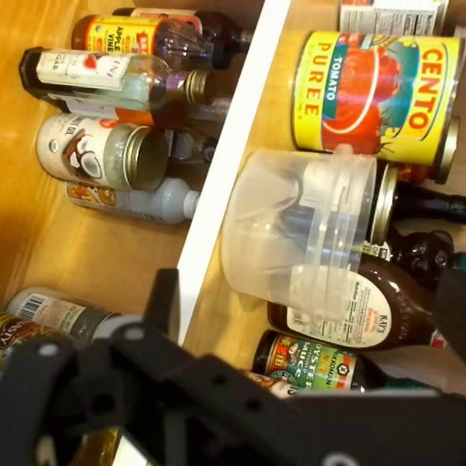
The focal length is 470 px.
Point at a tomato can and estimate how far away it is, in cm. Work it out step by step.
Pixel: (377, 81)
Opposite edges: (293, 87), (452, 102)
Apparent size = sqrt((452 - 293)**2 + (102 - 87)**2) = 160 px
Real size ~ 11.6 cm
Distance from the camera = focal length * real size / apparent size = 470 * 11.6 / 160 = 34.1 cm
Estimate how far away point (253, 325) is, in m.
0.411
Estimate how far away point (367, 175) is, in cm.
27.5
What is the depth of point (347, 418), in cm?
8.9
